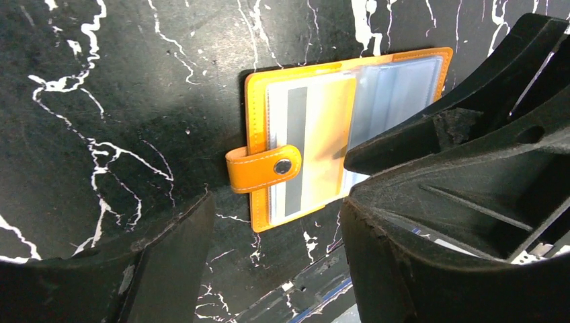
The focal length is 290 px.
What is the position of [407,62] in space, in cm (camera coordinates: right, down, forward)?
(8.2, -6.6, 18.6)

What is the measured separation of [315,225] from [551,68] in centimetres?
16.6

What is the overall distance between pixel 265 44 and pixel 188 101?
46 mm

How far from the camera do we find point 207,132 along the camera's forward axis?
146mm

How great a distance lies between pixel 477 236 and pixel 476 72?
0.088m

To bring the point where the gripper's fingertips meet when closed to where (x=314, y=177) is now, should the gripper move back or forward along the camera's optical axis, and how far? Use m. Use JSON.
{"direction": "forward", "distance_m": 0.040}

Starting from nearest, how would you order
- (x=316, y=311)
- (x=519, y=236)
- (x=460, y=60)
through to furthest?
(x=519, y=236) < (x=460, y=60) < (x=316, y=311)

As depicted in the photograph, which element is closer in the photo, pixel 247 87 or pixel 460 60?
pixel 247 87

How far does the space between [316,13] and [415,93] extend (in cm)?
9.7

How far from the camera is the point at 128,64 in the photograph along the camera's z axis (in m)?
0.114

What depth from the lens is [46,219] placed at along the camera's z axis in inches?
4.94

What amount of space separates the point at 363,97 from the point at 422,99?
5.9 cm

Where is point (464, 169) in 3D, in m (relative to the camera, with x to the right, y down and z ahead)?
(0.084, 0.002, 0.131)

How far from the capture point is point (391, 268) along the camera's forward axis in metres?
0.080

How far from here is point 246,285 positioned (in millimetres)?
221

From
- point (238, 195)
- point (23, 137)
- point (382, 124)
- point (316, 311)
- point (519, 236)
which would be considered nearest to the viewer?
point (23, 137)

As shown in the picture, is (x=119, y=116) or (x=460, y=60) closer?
(x=119, y=116)

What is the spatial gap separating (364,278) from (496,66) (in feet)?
0.423

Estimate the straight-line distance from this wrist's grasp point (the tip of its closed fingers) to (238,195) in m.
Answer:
0.034

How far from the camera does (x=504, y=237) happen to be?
140 millimetres

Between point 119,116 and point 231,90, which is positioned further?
point 231,90

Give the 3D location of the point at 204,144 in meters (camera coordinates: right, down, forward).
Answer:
(-0.038, -0.010, 0.147)

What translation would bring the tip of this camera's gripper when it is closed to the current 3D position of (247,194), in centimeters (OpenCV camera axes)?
(-1.8, 0.0, 2.8)

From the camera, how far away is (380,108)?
0.625 feet

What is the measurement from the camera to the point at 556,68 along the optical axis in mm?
136

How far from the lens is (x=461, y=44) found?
21.8 centimetres

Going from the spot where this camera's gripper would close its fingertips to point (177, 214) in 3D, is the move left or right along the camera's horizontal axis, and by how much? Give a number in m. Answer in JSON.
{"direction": "left", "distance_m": 0.037}
